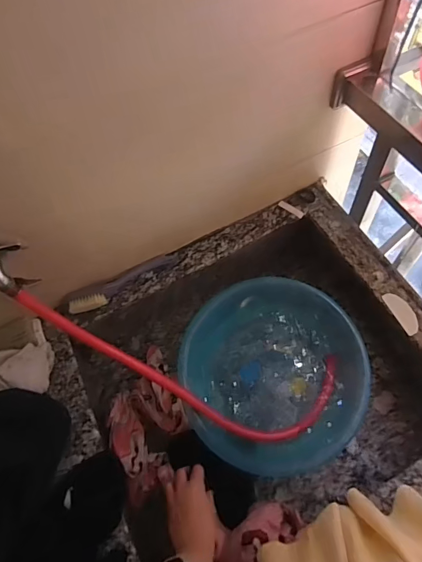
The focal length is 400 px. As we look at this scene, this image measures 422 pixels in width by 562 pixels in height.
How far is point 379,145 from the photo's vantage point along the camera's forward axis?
0.634m

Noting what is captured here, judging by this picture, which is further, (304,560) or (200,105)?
(200,105)

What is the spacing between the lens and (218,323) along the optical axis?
86.8 centimetres

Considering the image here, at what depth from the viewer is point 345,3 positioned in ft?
1.786

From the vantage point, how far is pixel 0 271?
58.4cm

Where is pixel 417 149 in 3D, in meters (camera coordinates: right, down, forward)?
(0.314, -0.201, 0.564)

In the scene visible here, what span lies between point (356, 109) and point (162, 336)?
628 millimetres

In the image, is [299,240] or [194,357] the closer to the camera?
[194,357]

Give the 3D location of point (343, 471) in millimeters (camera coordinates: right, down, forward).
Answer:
(252, 352, 797)

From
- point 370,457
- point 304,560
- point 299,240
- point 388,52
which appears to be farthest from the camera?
point 299,240

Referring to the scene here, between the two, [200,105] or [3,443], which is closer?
[3,443]

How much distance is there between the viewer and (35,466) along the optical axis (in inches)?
24.87

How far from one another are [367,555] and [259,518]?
312 millimetres

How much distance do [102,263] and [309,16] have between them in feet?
1.878

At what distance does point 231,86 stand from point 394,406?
686mm

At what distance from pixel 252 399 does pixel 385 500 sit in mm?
297

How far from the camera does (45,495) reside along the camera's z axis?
628 millimetres

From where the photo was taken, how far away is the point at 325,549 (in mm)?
490

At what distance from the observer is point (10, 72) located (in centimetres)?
58.3

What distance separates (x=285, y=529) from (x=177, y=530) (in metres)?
0.198

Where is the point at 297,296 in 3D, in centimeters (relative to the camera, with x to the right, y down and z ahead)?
(18.8, 3.0, 86.3)

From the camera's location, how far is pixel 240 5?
0.598m

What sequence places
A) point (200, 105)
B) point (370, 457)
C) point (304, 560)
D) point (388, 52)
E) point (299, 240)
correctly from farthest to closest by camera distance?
1. point (299, 240)
2. point (370, 457)
3. point (200, 105)
4. point (388, 52)
5. point (304, 560)
